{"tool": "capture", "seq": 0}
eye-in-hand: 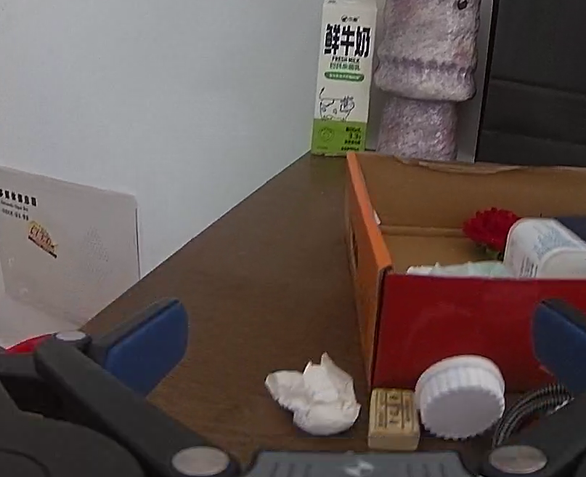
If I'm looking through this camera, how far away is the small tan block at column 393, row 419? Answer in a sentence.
The estimated depth of the small tan block at column 393, row 419 from the camera is 23.2 cm.
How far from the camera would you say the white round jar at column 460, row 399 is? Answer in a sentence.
The white round jar at column 460, row 399 appears at a camera distance of 21.7 cm.
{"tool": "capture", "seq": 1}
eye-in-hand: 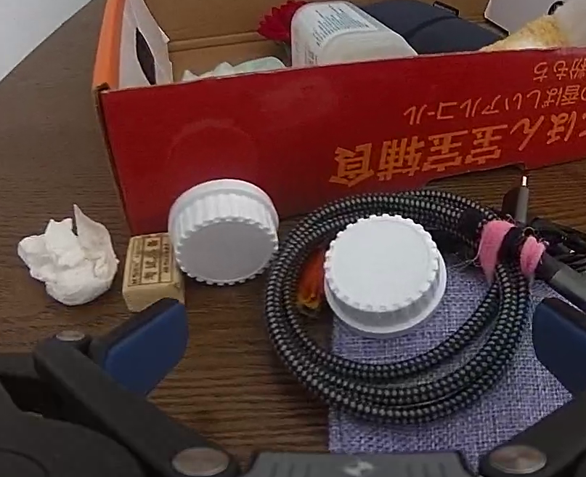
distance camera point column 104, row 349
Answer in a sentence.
The distance between the camera and point column 104, row 349 comes out to 10.5 cm.
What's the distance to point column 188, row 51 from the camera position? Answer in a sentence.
Point column 188, row 51 lies at roughly 38.8 cm from the camera.
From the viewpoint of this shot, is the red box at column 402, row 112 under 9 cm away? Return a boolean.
false
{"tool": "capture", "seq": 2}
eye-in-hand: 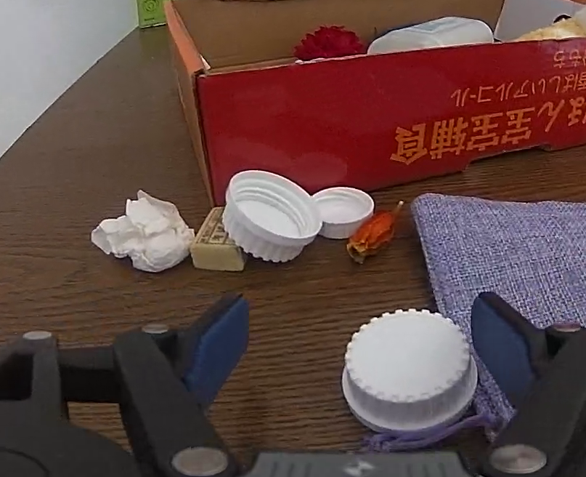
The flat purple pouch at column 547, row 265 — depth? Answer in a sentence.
From the viewpoint of this photo, the flat purple pouch at column 547, row 265 is 18.7 cm away.
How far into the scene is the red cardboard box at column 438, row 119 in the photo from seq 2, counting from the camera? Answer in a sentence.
The camera sees the red cardboard box at column 438, row 119 in the photo from seq 2 at a depth of 24.9 cm.
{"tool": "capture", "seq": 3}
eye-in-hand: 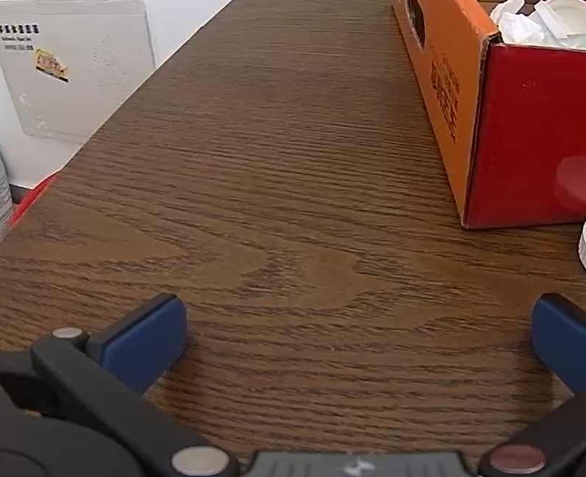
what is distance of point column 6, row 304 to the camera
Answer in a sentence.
The distance between the lens and point column 6, row 304 is 17.4 cm.
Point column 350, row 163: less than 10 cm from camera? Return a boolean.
false
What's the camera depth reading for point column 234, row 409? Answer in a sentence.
Seen from the camera, point column 234, row 409 lies at a depth of 14.4 cm.
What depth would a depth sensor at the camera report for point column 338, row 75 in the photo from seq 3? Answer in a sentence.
Measured from the camera, point column 338, row 75 in the photo from seq 3 is 26.7 cm away.
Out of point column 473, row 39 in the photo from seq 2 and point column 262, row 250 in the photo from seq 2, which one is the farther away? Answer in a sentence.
Comparing point column 473, row 39 in the photo from seq 2 with point column 262, row 250 in the photo from seq 2, the object at greater depth is point column 473, row 39 in the photo from seq 2.
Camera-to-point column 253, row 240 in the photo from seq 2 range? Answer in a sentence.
Relative to the camera, point column 253, row 240 in the photo from seq 2 sits at a depth of 21.1 cm.
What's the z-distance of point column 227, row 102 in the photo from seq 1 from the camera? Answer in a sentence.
The distance between the lens and point column 227, row 102 in the photo from seq 1 is 18.9 cm.
